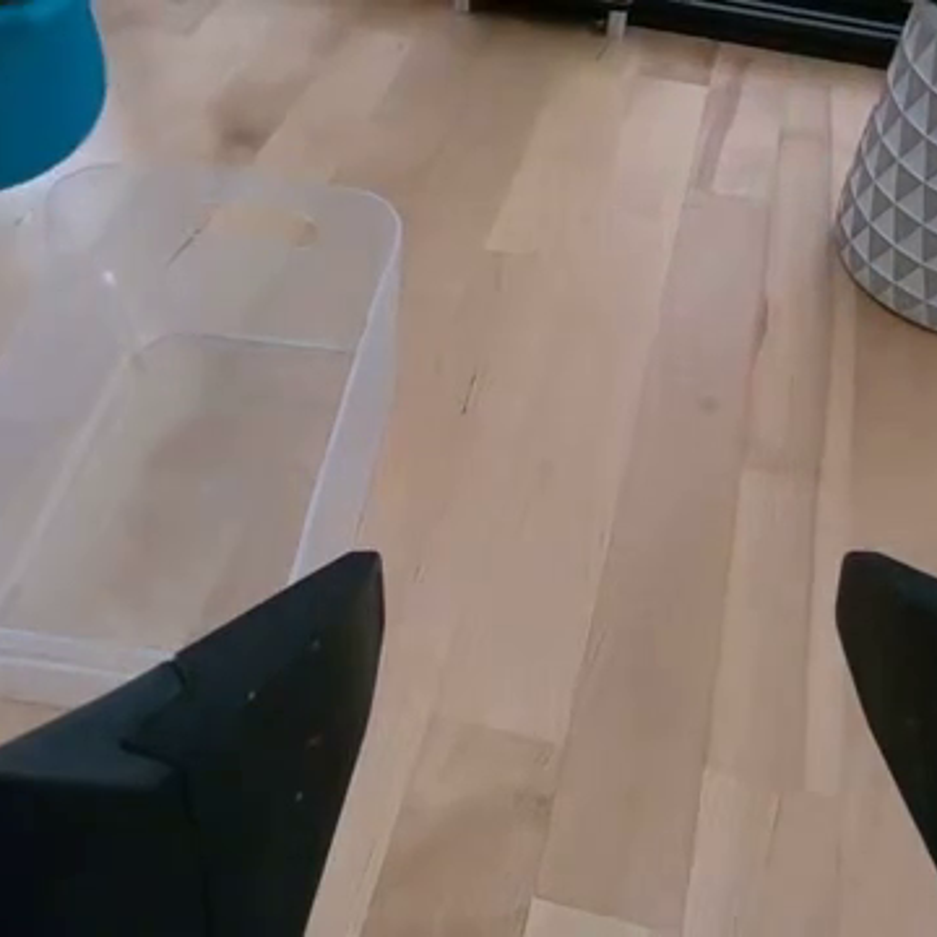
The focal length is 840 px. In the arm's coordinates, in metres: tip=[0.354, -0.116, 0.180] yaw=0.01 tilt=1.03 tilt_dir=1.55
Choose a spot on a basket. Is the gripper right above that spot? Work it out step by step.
Basket: at (131, 443)
Going straight down, the gripper lands at: (526, 906)
Gap right in the picture: about -0.168 m
Gap up in the picture: about 0.172 m
Picture right, in the arm's axes = (cos(yaw), sin(yaw)) = (cos(0.01), sin(0.01)) = (1.000, 0.010)
Picture up, in the arm's axes = (-sin(yaw), cos(yaw)) = (-0.010, 1.000)
Move = gap right * picture right + gap up * picture up = -0.168 * (1.000, 0.010) + 0.172 * (-0.010, 1.000) = (-0.170, 0.170) m
Target = tip + move = (0.354, -0.116) + (-0.170, 0.170) = (0.184, 0.054) m
Length of the move = sqrt((-0.170)^2 + 0.170^2) = 0.240 m
Lined up (within 0.02 m)? 0.240 >= 0.02, so no
